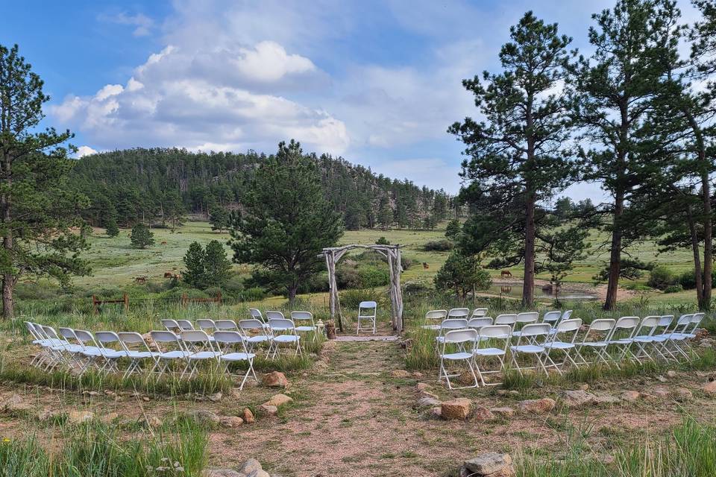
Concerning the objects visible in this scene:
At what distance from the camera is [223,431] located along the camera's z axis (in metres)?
5.00

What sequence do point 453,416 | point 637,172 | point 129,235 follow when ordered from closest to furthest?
point 453,416 → point 637,172 → point 129,235

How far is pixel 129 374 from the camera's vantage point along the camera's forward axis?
6750 mm

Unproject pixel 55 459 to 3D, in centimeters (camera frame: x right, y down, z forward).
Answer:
(-202, 148, 319)

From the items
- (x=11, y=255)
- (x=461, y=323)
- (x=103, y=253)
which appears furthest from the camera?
(x=103, y=253)

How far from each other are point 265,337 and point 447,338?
11.2 ft

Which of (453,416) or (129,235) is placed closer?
(453,416)

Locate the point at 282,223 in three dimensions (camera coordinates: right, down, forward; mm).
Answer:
(-3915, -791, 24719)

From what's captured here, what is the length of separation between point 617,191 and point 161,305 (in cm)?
1549

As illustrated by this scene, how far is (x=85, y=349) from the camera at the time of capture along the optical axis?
7.31 m

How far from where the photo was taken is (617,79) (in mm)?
16109

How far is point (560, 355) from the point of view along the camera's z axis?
845 centimetres

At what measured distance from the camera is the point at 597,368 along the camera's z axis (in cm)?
675

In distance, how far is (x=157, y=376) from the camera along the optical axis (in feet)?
22.7

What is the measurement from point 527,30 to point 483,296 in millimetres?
15794

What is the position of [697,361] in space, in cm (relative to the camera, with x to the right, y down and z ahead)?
(529, 192, 744)

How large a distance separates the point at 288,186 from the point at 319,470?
21846mm

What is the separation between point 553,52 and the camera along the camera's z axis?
1797 cm

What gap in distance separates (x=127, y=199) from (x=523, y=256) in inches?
2947

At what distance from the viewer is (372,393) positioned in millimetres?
6422

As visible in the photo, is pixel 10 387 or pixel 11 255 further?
pixel 11 255

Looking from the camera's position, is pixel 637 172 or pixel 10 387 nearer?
pixel 10 387

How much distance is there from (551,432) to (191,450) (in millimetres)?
3306
